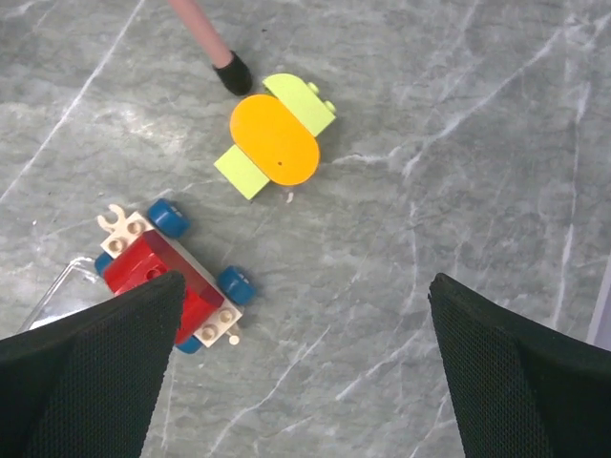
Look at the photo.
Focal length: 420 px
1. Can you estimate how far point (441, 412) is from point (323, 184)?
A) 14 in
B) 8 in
B) 8 in
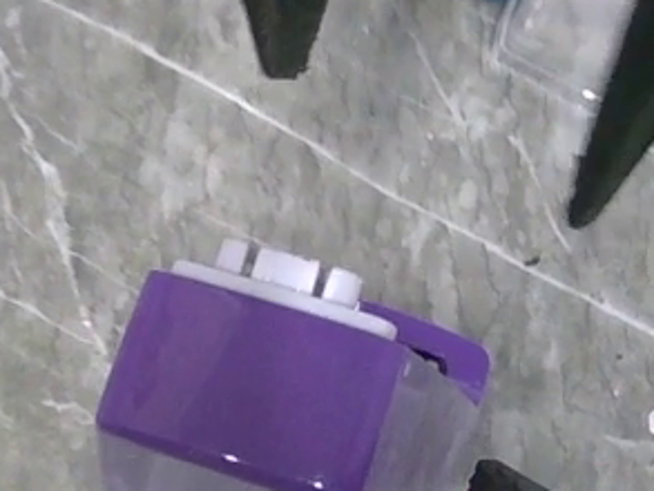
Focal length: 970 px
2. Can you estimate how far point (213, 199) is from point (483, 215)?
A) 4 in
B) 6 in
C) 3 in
A) 4 in
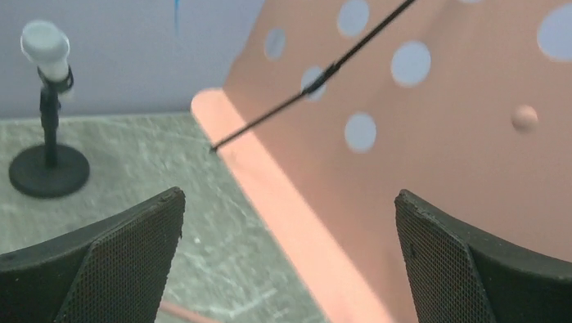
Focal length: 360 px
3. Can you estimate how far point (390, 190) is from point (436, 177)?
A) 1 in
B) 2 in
A) 1 in
